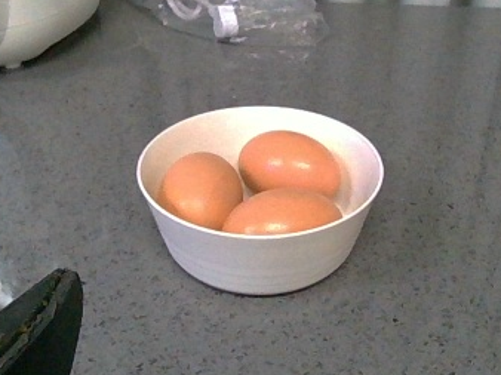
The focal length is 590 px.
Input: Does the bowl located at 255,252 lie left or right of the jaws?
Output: Left
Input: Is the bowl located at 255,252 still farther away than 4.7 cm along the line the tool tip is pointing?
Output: Yes
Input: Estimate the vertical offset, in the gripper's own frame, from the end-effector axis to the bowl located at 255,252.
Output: 8.7 cm down
